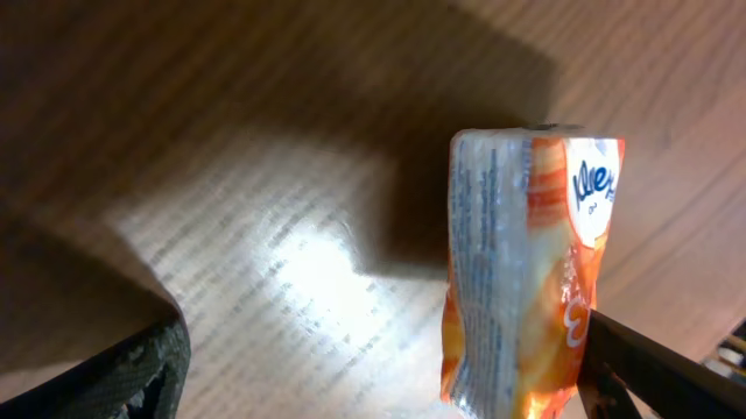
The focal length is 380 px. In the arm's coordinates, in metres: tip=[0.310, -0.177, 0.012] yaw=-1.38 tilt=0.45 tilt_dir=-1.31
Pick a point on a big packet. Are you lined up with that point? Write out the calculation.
Big packet: pixel (534, 178)
Going straight down, the gripper lands at: (336, 296)
Offset right in the picture: about 0.029 m
Offset up in the picture: about 0.045 m
Picture right, in the arm's axes = (cos(yaw), sin(yaw)) = (cos(-1.38), sin(-1.38)) = (0.190, -0.982)
Picture up, in the arm's axes = (-sin(yaw), cos(yaw)) = (0.982, 0.190)
Move = offset right * picture right + offset up * picture up = 0.029 * (0.190, -0.982) + 0.045 * (0.982, 0.190) = (0.050, -0.020) m
New position = tip + move = (0.310, -0.177) + (0.050, -0.020) = (0.360, -0.197) m
Distance to move = sqrt(0.050^2 + (-0.020)^2) = 0.054 m
Lined up (within 0.02 m)? 0.054 >= 0.02, so no
